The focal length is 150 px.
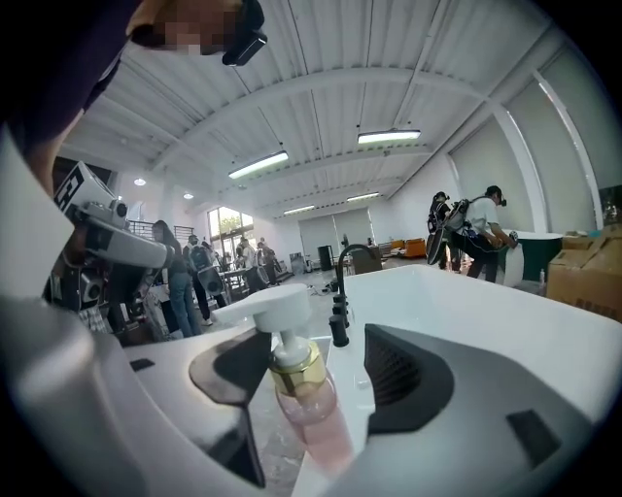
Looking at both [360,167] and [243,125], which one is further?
[360,167]

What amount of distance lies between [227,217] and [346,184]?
422.8cm

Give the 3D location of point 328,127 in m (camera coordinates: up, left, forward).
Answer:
(2.220, -0.275, 2.134)

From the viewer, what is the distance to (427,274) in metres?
0.962

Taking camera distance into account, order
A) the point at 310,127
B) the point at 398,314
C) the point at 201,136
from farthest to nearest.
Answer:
the point at 310,127, the point at 201,136, the point at 398,314

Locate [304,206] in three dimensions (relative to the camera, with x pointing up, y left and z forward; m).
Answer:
(1.656, 0.275, 5.065)

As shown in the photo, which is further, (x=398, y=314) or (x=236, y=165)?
(x=236, y=165)

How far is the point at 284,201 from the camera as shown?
16.341 ft

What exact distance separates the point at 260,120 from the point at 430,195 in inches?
184.90

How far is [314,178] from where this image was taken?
3.989 m

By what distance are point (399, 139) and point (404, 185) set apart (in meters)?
2.604

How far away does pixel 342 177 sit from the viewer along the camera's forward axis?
13.708 feet

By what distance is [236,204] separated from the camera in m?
4.362

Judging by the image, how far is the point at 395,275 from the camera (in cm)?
121.5

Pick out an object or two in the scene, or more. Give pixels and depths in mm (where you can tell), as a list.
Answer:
- bottle (303,408)
- black faucet (340,277): 687 mm

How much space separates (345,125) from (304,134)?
29.57 inches

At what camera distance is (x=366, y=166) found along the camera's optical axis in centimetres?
371.2

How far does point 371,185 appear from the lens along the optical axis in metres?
4.818
